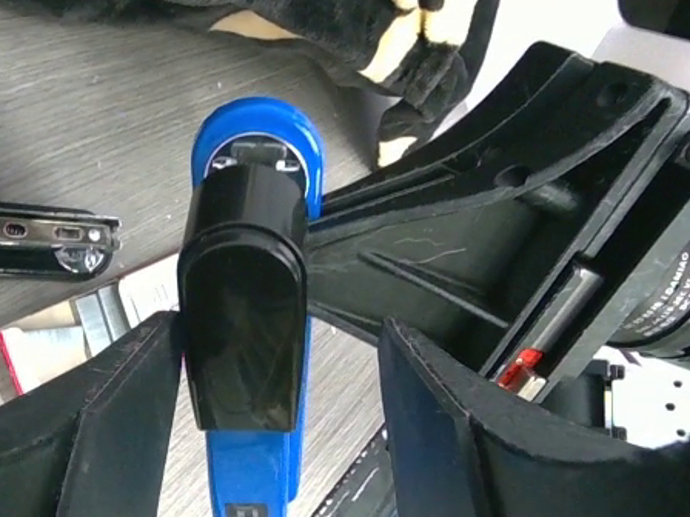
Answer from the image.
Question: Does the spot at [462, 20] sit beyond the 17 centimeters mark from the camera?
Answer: Yep

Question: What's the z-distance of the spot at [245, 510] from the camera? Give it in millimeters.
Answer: 179

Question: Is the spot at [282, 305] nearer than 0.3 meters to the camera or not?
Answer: Yep

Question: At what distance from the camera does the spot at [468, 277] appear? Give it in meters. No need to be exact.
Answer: 0.19

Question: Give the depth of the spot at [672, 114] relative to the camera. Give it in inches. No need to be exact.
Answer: 6

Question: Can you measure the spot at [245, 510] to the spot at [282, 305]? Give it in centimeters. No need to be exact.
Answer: 8

